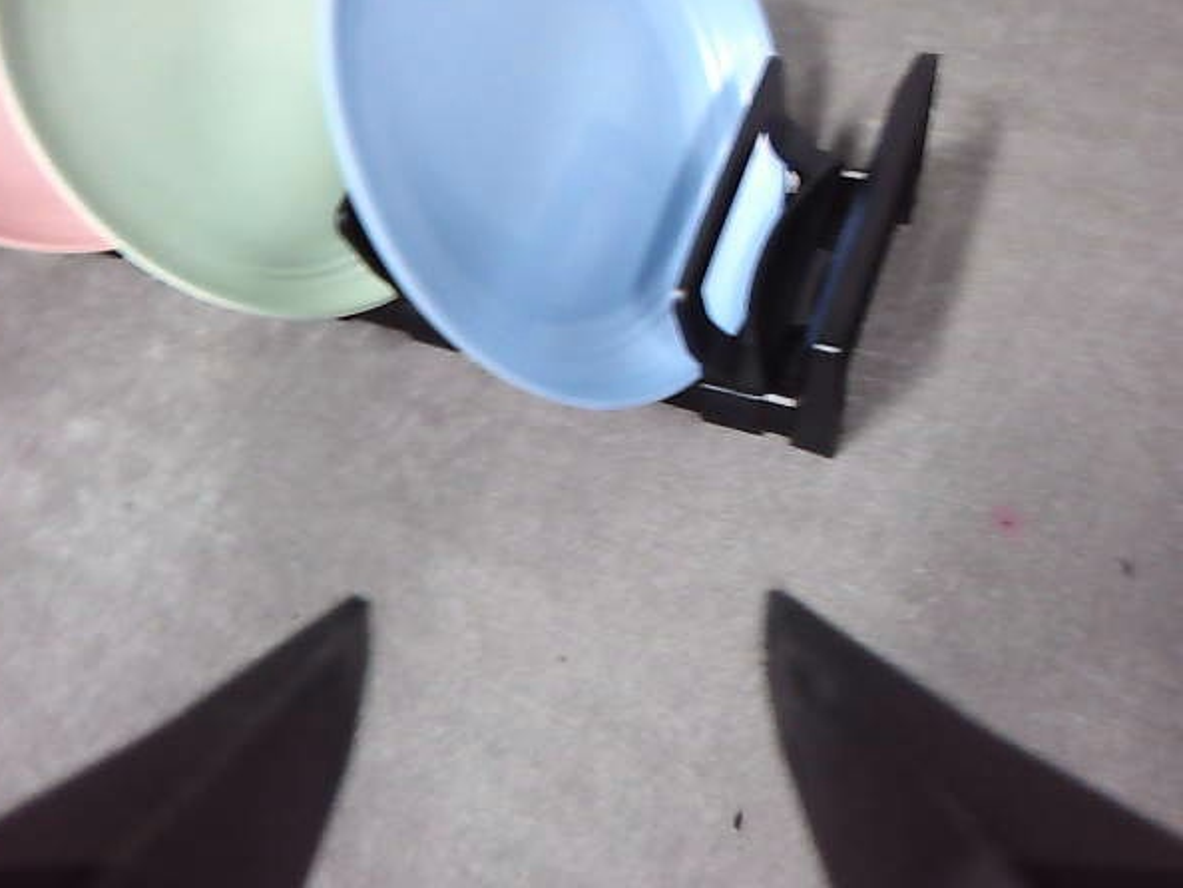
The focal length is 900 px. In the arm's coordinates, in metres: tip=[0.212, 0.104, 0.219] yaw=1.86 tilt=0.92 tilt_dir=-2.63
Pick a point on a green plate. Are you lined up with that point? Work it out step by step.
Green plate: pixel (170, 112)
Spot straight below the gripper: (734, 796)
Error right in the picture ≈ -0.170 m
Error up in the picture ≈ 0.221 m
Picture right, in the arm's axes = (cos(yaw), sin(yaw)) = (cos(1.86), sin(1.86)) = (-0.285, 0.958)
Picture up, in the arm's axes = (-sin(yaw), cos(yaw)) = (-0.958, -0.285)
Move = error right × picture right + error up × picture up = -0.170 × (-0.285, 0.958) + 0.221 × (-0.958, -0.285) = (-0.163, -0.226) m
Target = tip + move = (0.212, 0.104) + (-0.163, -0.226) = (0.049, -0.122) m
Distance to move = √((-0.163)² + (-0.226)²) = 0.279 m
Lined up (within 0.02 m)? 0.279 ≥ 0.02, so no
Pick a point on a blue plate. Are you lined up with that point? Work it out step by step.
Blue plate: pixel (528, 154)
Spot straight below the gripper: (734, 796)
Error right in the picture ≈ -0.038 m
Error up in the picture ≈ 0.182 m
Picture right, in the arm's axes = (cos(yaw), sin(yaw)) = (cos(1.86), sin(1.86)) = (-0.285, 0.958)
Picture up, in the arm's axes = (-sin(yaw), cos(yaw)) = (-0.958, -0.285)
Move = error right × picture right + error up × picture up = -0.038 × (-0.285, 0.958) + 0.182 × (-0.958, -0.285) = (-0.164, -0.088) m
Target = tip + move = (0.212, 0.104) + (-0.164, -0.088) = (0.048, 0.016) m
Distance to move = √((-0.164)² + (-0.088)²) = 0.186 m
Lined up (within 0.02 m)? 0.186 ≥ 0.02, so no
